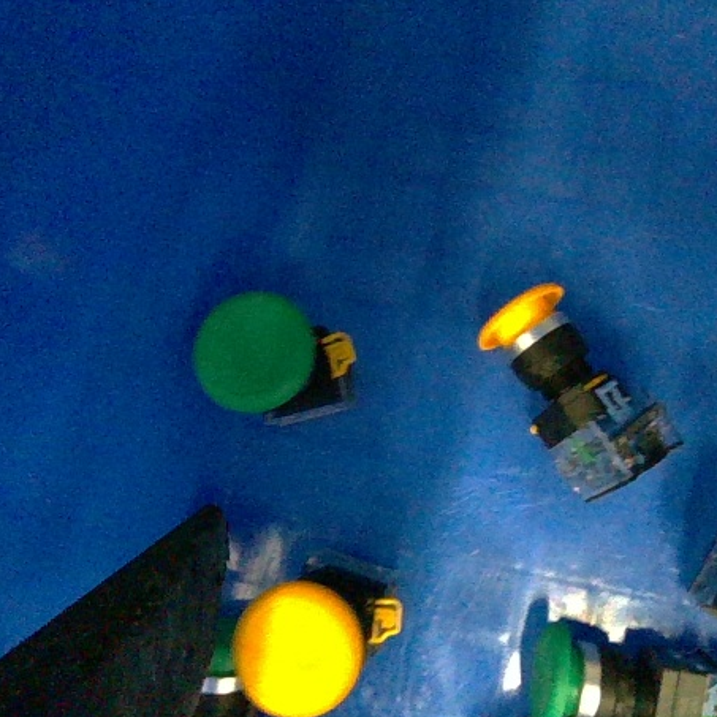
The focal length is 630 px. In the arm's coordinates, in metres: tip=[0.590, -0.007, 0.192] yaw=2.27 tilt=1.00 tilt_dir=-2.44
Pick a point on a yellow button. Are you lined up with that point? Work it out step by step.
Yellow button: pixel (299, 649)
Spot straight below the gripper: (439, 627)
Error right in the picture: about -0.041 m
Error up in the picture: about -0.013 m
Picture right, in the arm's axes = (cos(yaw), sin(yaw)) = (cos(2.27), sin(2.27)) = (-0.644, 0.765)
Picture up, in the arm's axes = (-sin(yaw), cos(yaw)) = (-0.765, -0.644)
Move = error right * picture right + error up * picture up = -0.041 * (-0.644, 0.765) + (-0.013) * (-0.765, -0.644) = (0.036, -0.023) m
New position = tip + move = (0.590, -0.007) + (0.036, -0.023) = (0.626, -0.030) m
Length of the move = sqrt(0.036^2 + (-0.023)^2) = 0.043 m
Lined up (within 0.02 m)? 0.043 >= 0.02, so no
